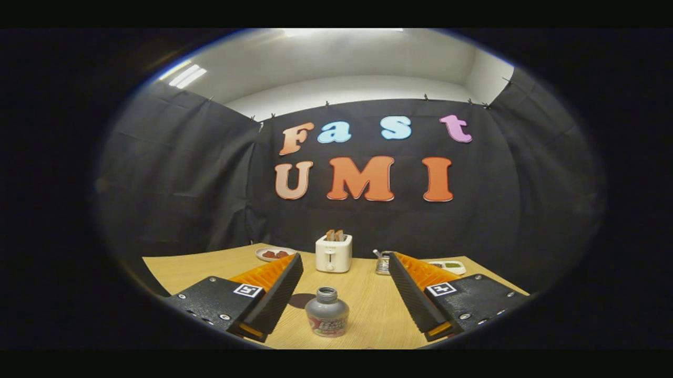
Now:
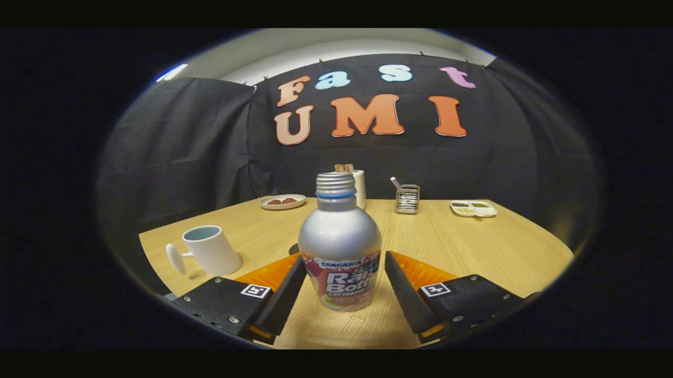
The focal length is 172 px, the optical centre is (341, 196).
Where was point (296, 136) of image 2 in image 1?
[293, 192]
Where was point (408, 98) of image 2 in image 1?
[402, 161]
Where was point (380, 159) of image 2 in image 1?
[369, 224]
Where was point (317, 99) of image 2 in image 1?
[317, 154]
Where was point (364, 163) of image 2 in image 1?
[353, 228]
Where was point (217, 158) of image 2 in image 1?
[217, 198]
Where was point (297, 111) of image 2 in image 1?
[298, 165]
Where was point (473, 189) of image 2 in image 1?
[454, 249]
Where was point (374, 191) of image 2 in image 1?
[359, 252]
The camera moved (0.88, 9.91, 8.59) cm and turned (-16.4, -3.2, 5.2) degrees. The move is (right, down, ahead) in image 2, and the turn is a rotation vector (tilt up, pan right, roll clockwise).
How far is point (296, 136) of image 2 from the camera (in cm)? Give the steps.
In image 1: (293, 192)
Lens distortion: too large to triangulate
Depth: about 98.3 cm
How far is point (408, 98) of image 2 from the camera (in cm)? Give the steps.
In image 1: (402, 161)
Lens distortion: too large to triangulate
Depth: about 70.0 cm
